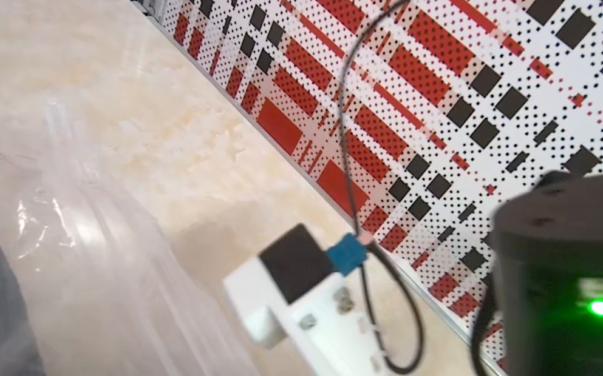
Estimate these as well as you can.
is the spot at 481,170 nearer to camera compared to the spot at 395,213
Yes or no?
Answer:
yes
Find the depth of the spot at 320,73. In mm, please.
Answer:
About 497 mm.
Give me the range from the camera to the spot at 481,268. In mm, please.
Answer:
Roughly 443 mm from the viewpoint.
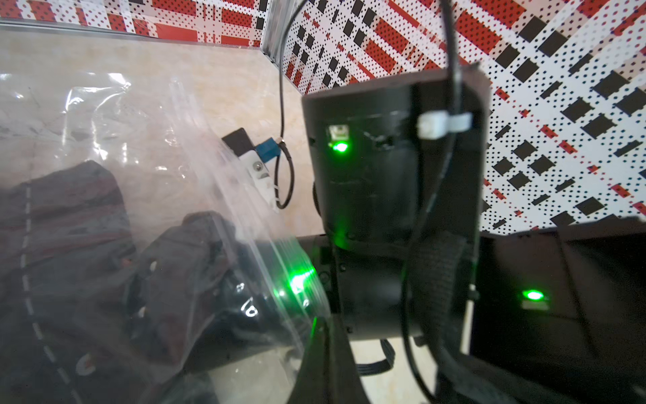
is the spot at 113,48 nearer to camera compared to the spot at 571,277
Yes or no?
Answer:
no
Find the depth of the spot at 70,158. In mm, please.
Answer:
About 208 mm.
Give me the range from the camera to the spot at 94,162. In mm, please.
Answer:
Roughly 197 mm from the viewpoint.
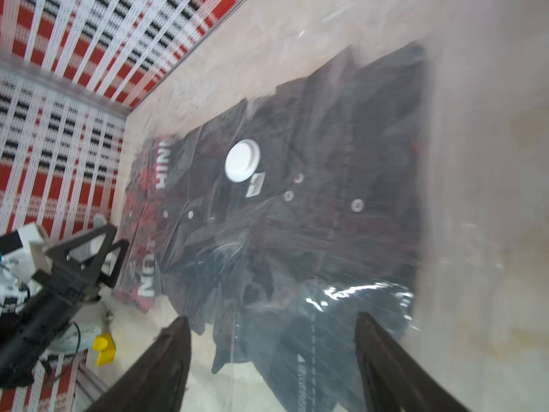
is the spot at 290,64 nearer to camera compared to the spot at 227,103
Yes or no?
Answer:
yes
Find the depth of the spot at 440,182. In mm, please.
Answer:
About 197 mm.
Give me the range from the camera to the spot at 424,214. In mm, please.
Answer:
Roughly 199 mm from the viewpoint.
